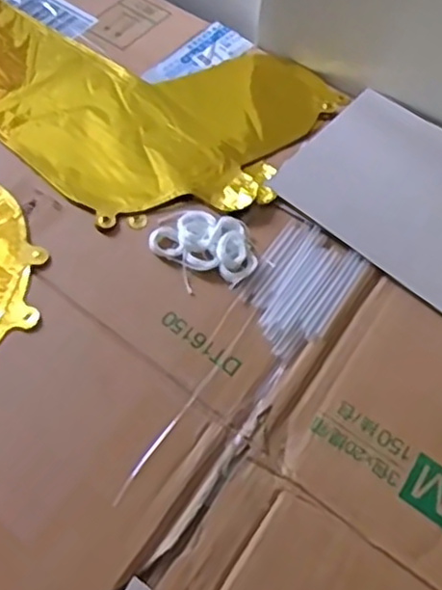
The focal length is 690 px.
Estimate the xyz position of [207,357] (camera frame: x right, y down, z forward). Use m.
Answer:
(-0.010, 0.040, 0.502)

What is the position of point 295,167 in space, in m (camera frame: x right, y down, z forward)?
(0.063, -0.110, 0.583)

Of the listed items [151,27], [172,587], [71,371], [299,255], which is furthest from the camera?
[151,27]

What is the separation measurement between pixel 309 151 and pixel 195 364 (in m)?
0.217

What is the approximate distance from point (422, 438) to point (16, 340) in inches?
11.01

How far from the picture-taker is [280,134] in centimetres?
61.2

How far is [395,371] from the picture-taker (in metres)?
0.508

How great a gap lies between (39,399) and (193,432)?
104 mm

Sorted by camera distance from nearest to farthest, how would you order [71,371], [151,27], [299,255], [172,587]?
1. [172,587]
2. [71,371]
3. [299,255]
4. [151,27]

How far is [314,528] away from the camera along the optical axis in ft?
1.490

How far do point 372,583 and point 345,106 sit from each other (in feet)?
1.269

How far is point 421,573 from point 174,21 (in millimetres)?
518

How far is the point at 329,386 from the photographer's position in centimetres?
49.7

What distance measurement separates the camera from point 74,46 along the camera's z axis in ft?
2.098

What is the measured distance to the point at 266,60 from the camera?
66.2 cm

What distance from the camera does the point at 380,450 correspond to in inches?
18.88

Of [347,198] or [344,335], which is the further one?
[347,198]

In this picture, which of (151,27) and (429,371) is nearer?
(429,371)

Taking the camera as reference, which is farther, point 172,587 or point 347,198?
point 347,198

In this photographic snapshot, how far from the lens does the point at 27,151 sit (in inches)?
22.85

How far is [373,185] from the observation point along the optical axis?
57.8 centimetres

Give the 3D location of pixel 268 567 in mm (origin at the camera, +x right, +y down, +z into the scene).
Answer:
(26, 152, 442)

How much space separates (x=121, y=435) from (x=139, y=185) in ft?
0.656
